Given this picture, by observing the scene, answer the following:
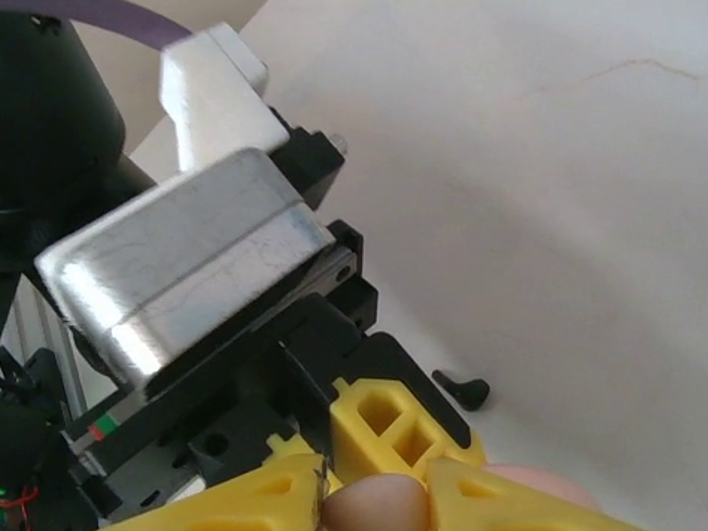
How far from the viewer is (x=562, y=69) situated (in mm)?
341

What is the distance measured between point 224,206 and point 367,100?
0.353m

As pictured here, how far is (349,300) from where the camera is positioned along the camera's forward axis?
0.189 meters

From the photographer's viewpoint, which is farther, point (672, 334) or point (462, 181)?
point (462, 181)

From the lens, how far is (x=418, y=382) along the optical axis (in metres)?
0.156

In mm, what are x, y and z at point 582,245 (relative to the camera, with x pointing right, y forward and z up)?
(111, 281, 10)

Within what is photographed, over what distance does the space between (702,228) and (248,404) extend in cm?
21.5

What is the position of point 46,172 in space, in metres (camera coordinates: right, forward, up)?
(-0.083, 0.159, 0.025)

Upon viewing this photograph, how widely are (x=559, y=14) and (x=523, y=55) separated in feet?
0.115

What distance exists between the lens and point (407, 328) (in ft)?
1.035

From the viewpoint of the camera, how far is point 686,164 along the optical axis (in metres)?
0.271

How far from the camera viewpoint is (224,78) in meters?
0.118

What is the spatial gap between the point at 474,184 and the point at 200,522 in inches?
11.48

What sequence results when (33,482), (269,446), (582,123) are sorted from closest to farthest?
(269,446)
(582,123)
(33,482)

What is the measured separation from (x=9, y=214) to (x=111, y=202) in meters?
0.027

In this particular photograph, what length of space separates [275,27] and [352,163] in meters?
0.241

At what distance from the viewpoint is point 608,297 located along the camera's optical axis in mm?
261

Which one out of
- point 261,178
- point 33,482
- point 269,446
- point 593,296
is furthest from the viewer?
point 33,482

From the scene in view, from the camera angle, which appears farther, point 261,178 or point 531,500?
point 261,178

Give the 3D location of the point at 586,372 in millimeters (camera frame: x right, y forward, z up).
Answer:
(102, 251, -47)

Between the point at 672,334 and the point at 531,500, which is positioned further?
the point at 672,334

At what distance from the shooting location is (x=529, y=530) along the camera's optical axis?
0.069 m

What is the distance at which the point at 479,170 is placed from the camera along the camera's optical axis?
34.0 cm
